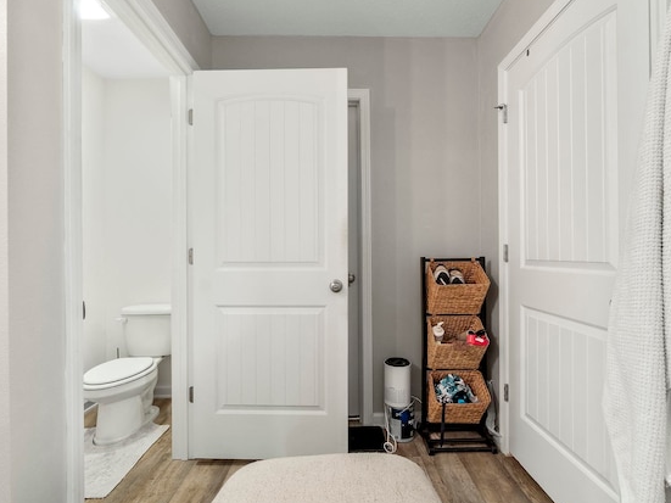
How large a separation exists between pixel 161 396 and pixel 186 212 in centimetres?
164

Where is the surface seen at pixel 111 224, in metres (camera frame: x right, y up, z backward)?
(-1.70, 0.20, -2.95)

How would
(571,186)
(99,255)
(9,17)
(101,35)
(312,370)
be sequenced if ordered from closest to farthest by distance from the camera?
(9,17) → (571,186) → (312,370) → (101,35) → (99,255)

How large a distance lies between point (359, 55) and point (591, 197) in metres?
1.65

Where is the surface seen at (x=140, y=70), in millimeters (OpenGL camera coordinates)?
(-1423, 1326, -2845)

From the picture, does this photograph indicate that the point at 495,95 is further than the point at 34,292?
Yes

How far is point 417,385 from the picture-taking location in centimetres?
243

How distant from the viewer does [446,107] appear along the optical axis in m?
2.41

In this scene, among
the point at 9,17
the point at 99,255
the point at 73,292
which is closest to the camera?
the point at 9,17

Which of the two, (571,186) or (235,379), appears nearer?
(571,186)

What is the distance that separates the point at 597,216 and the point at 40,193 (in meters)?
1.76

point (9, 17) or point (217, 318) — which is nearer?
point (9, 17)

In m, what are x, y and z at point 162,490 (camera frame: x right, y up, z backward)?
(-0.79, -1.09, -1.77)

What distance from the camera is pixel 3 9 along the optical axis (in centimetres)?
92

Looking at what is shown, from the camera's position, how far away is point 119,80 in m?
2.97

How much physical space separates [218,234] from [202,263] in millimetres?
176

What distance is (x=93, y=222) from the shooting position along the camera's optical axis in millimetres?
2843

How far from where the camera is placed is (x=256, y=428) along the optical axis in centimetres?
202

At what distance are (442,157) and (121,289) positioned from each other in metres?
2.53

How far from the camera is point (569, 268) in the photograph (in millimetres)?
1505

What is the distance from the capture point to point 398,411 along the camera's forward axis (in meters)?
2.18

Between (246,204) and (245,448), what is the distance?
129 centimetres

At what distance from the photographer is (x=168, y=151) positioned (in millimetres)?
2951
